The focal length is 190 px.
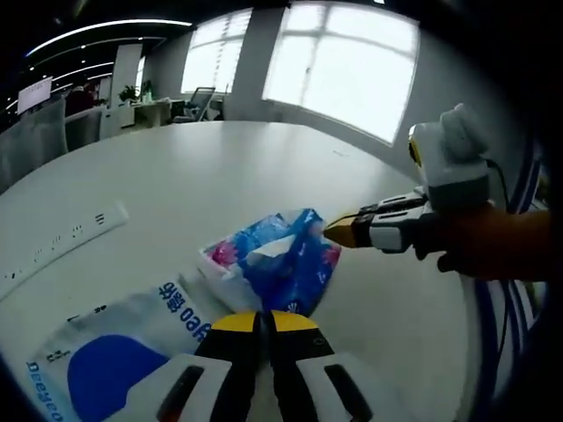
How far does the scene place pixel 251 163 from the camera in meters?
0.39

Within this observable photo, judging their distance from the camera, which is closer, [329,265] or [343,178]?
[329,265]

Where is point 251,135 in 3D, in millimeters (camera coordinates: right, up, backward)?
(-75, 291, -570)

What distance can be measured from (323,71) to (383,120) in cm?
83.8

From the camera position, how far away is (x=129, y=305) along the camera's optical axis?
0.11 m

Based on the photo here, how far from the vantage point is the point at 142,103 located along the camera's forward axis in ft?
6.22

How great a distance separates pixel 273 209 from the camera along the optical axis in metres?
0.27

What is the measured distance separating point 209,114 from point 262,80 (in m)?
0.82

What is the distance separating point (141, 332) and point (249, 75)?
2.81 meters

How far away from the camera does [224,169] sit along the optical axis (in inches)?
13.71

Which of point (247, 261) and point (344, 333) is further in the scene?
point (344, 333)

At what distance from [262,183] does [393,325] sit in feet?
0.98

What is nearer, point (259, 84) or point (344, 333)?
point (344, 333)

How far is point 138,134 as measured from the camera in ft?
1.64

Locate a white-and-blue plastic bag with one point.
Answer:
(123,352)

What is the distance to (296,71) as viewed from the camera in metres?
1.65

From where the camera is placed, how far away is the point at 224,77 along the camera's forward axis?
7.468 ft

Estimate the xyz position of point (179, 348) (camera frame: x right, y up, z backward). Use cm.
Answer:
(-7.0, -9.3, -10.2)
